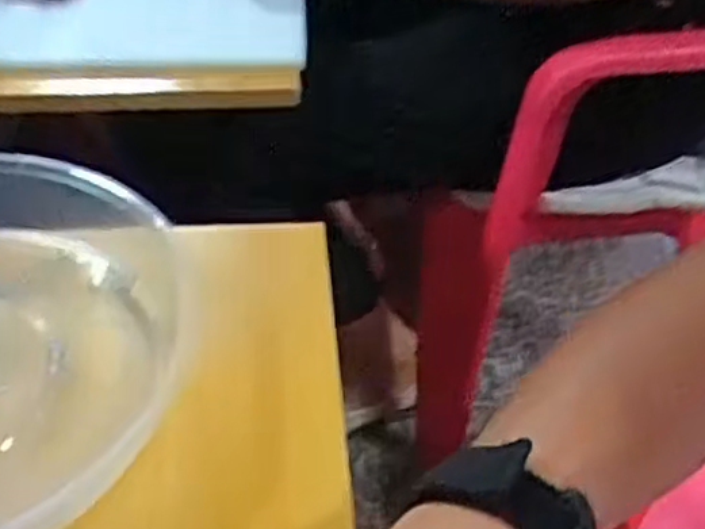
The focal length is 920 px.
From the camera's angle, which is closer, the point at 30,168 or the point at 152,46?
the point at 30,168

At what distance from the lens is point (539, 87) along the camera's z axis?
26.89 inches

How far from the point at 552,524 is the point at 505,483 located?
0.70 inches

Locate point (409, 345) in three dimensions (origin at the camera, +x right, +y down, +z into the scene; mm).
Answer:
(59, 87, 984)

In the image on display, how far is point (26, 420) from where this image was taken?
365mm

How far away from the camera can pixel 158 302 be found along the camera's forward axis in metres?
0.409

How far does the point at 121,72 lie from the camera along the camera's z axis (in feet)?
2.124

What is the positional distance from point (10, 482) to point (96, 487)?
0.035m

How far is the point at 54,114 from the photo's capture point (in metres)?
0.640

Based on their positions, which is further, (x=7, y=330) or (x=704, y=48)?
(x=704, y=48)

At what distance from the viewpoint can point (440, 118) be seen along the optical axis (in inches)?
29.92

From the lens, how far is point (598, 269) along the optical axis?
1.212m

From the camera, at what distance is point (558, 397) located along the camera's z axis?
1.062ft

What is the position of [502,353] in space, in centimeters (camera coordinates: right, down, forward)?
(17.6, 10.7, 110.6)

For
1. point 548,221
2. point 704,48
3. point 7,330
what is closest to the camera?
point 7,330

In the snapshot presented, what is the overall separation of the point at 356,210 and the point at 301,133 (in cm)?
13.9

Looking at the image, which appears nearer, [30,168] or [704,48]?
[30,168]

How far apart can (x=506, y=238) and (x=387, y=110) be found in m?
0.156

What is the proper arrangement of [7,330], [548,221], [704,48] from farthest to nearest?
[548,221] > [704,48] > [7,330]

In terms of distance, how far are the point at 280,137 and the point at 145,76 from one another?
0.394 feet

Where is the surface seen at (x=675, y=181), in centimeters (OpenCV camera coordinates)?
(27.3, -6.9, 81.3)

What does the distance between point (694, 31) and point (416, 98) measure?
0.203 meters

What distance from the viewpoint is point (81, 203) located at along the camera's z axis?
0.437m
